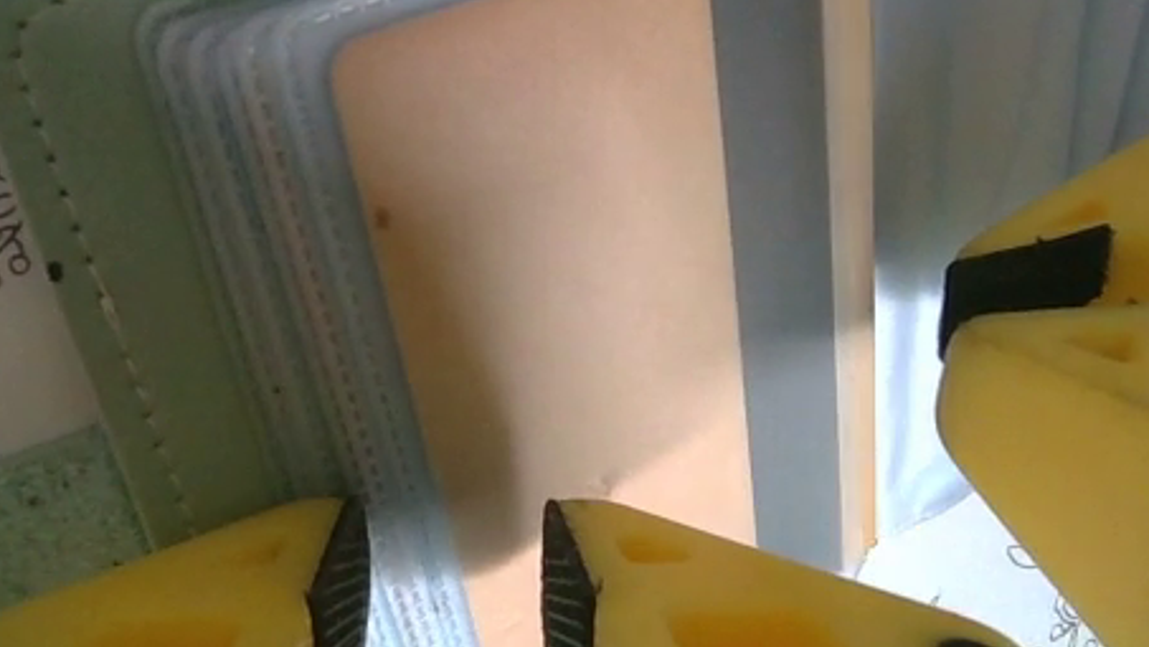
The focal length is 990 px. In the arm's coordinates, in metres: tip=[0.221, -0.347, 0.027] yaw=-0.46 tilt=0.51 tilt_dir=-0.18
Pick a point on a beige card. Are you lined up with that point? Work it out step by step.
Beige card: at (533, 128)
Where the gripper would land: (447, 532)
Error right in the picture ≈ 0.007 m
Error up in the picture ≈ 0.039 m
Picture right, in the arm's axes = (cos(yaw), sin(yaw)) = (cos(-0.46), sin(-0.46)) = (0.896, -0.444)
Picture up, in the arm's axes = (-sin(yaw), cos(yaw)) = (0.444, 0.896)
Move = error right × picture right + error up × picture up = 0.007 × (0.896, -0.444) + 0.039 × (0.444, 0.896) = (0.024, 0.032) m
Target = tip + move = (0.221, -0.347) + (0.024, 0.032) = (0.245, -0.315) m
Distance to move = √(0.024² + 0.032²) = 0.040 m
Lined up (within 0.02 m)? 0.040 ≥ 0.02, so no
